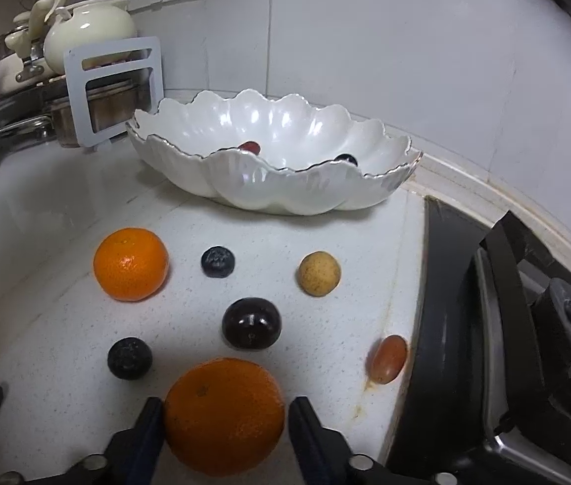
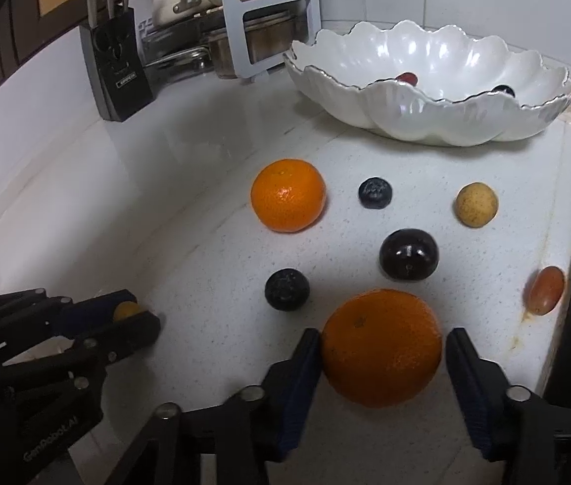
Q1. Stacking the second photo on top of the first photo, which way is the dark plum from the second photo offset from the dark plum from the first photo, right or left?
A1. right

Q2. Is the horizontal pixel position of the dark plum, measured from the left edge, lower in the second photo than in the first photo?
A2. no

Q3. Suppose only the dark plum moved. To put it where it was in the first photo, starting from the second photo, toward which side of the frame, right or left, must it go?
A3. left

